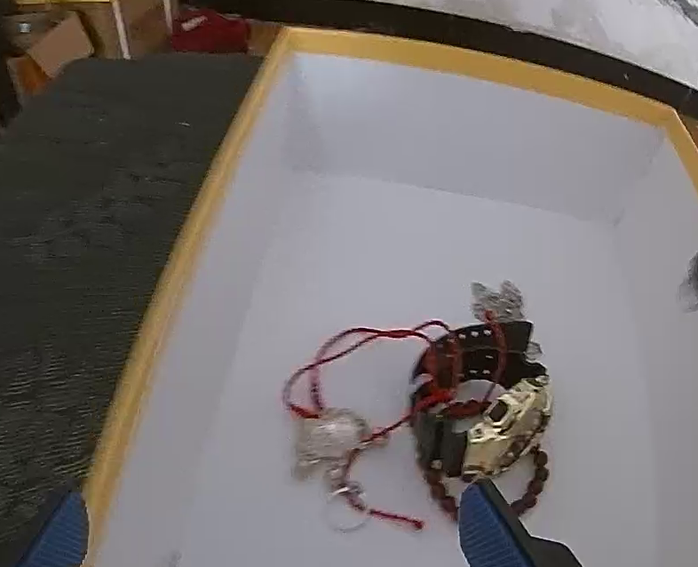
Tell me the distance between the spot at x=678, y=30 and the spot at x=334, y=557.
[1] 89.7cm
[2] 174.1cm
Answer:
2
Figure out whether the spot at x=5, y=60 or the spot at x=84, y=194 is nearer the camera.
[1] the spot at x=5, y=60
[2] the spot at x=84, y=194
Answer:
2
What's the as-the-crow-flies distance from the spot at x=686, y=90 to the spot at x=469, y=205?
[1] 232.1cm
[2] 158.1cm
[3] 107.7cm
[4] 73.3cm
Answer:
2
